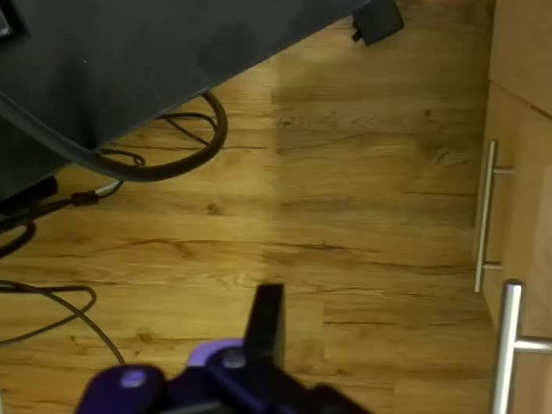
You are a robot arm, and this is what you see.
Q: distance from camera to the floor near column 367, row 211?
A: Roughly 106.6 cm.
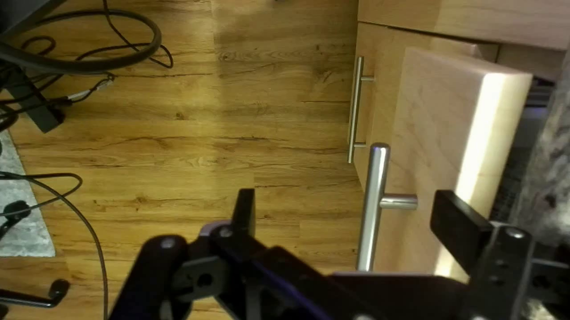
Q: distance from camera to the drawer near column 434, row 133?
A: Roughly 17.7 cm.
